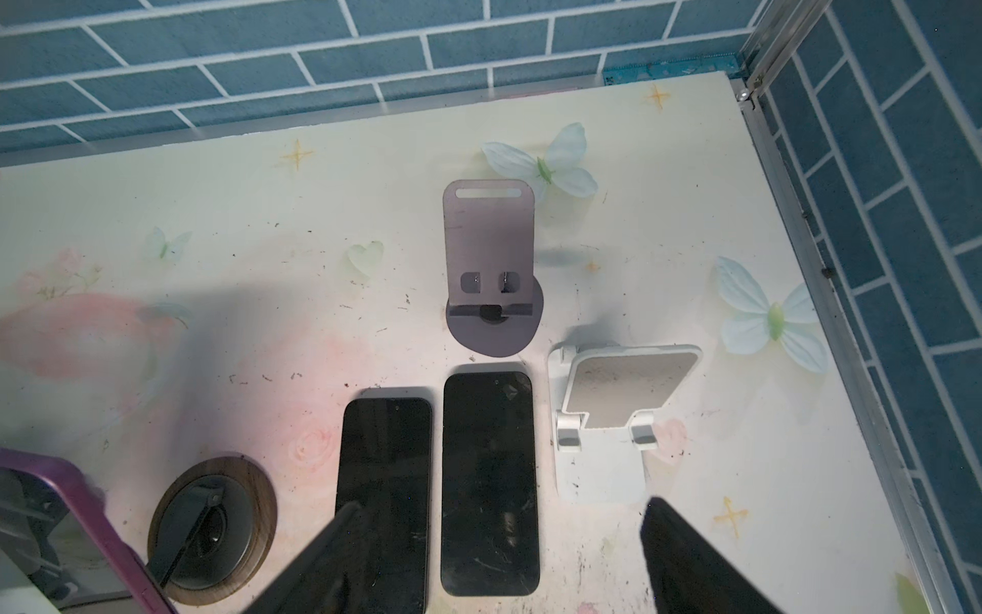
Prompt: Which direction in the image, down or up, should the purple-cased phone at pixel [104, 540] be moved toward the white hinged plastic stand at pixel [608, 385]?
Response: Up

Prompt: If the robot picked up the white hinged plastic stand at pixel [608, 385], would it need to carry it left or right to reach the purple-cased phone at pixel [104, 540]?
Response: Left

